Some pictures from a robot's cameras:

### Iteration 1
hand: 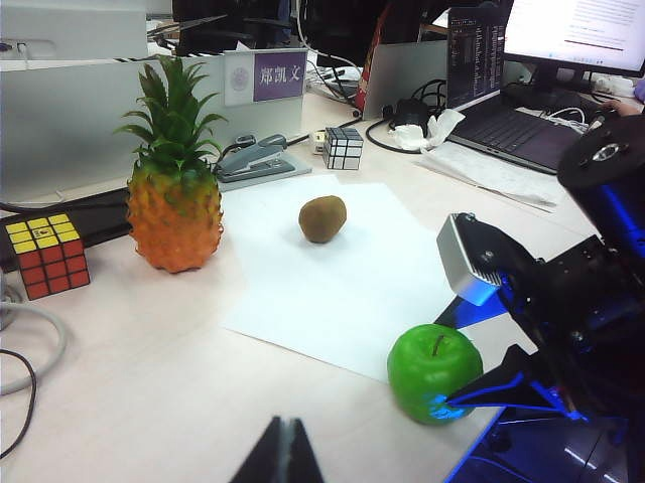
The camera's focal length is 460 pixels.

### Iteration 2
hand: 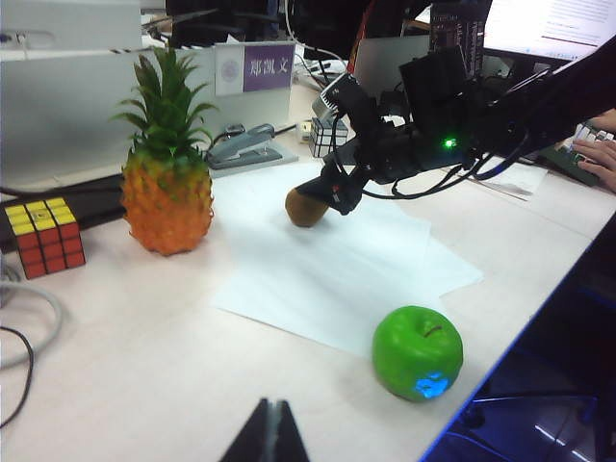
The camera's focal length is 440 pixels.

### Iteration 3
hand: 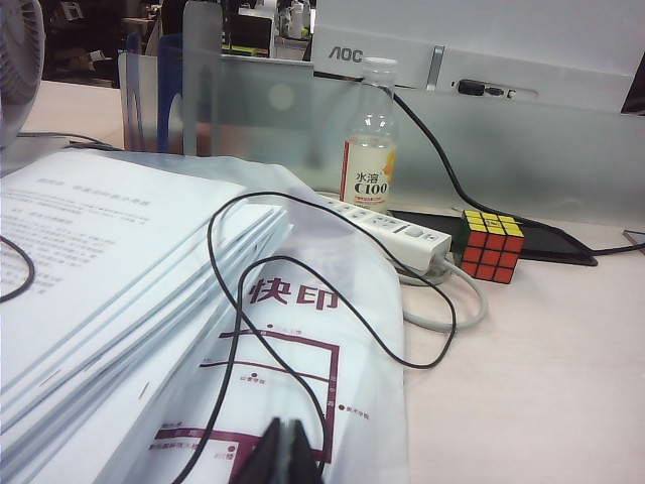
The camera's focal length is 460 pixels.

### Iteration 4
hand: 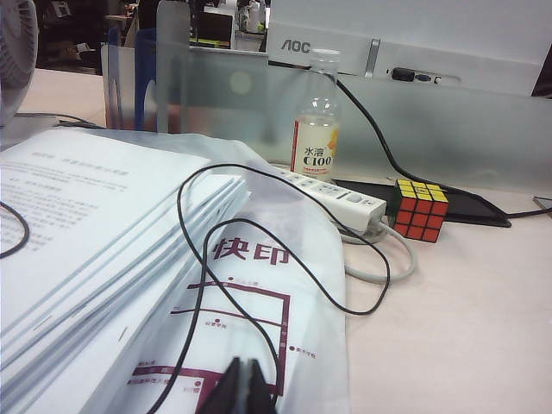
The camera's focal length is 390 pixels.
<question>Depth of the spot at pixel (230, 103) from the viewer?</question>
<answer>631 mm</answer>
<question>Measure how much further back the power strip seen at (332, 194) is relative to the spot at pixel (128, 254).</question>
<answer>227 mm</answer>
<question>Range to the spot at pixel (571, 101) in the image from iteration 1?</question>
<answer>1439 mm</answer>
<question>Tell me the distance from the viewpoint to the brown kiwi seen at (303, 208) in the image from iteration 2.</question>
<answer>584 mm</answer>
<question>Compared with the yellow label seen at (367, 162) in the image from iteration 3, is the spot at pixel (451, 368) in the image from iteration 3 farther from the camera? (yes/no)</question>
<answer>no</answer>
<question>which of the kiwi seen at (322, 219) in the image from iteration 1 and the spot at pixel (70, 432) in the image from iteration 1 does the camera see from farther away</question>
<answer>the kiwi seen at (322, 219) in the image from iteration 1</answer>
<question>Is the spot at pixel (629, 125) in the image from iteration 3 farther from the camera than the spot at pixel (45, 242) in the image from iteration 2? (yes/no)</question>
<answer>yes</answer>
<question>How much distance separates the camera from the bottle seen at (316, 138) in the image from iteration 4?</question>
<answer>550 mm</answer>
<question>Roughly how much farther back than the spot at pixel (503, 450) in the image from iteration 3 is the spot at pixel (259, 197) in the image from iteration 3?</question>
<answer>136 mm</answer>
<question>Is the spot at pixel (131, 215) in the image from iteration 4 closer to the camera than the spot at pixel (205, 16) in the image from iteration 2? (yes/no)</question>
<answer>yes</answer>
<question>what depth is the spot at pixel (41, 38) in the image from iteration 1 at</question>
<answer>659 mm</answer>
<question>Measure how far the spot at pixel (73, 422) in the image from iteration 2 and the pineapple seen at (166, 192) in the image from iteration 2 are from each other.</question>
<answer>231 mm</answer>
